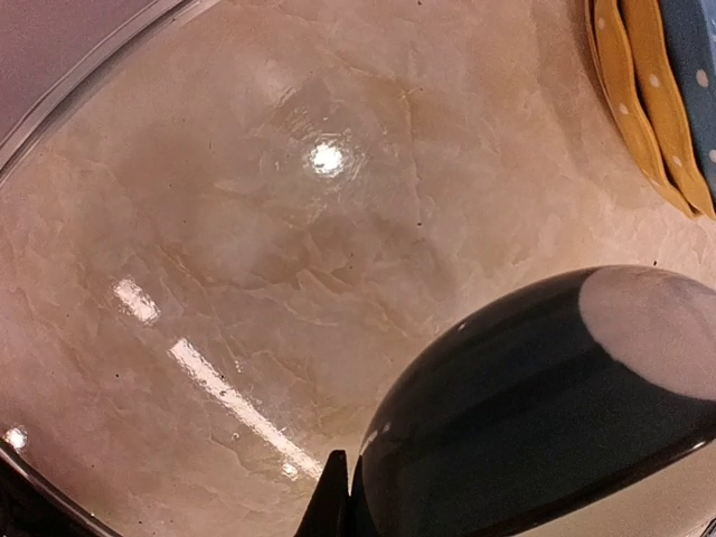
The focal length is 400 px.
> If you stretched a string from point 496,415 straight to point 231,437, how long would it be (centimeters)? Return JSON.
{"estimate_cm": 17.5}
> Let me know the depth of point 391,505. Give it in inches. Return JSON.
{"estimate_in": 2.5}
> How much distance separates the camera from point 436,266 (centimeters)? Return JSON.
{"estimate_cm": 20.0}
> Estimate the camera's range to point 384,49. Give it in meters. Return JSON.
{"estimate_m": 0.166}
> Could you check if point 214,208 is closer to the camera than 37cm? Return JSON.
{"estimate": true}
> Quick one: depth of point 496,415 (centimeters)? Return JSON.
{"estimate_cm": 6.1}
